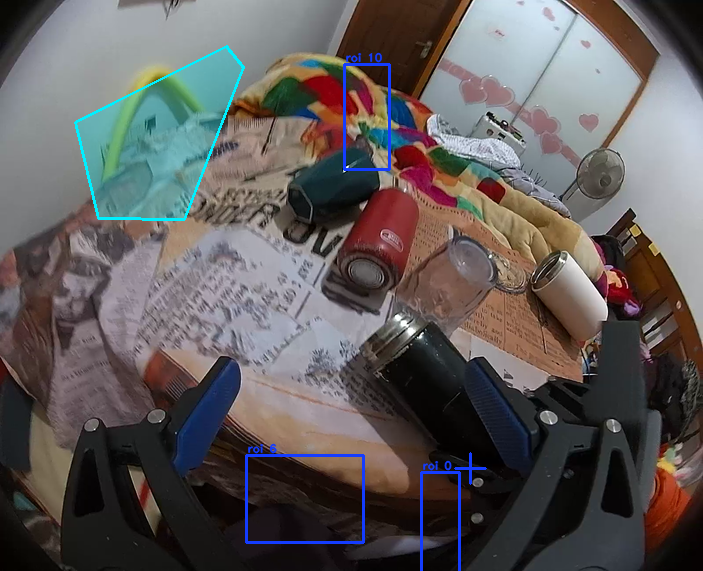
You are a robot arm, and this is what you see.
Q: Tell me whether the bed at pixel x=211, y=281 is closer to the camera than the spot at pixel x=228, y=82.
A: Yep
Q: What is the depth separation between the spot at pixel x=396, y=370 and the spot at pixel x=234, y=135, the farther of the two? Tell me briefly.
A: Estimated 13.5 inches.
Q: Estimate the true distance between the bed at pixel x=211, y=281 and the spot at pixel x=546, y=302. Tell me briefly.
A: I'd say 16.8 inches.
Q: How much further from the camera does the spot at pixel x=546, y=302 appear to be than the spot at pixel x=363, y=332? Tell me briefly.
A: 3.6 inches.
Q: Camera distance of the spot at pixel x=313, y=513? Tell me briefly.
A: It's roughly 9.3 inches from the lens.
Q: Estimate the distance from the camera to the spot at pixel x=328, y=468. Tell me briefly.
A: Looks like 6.4 inches.
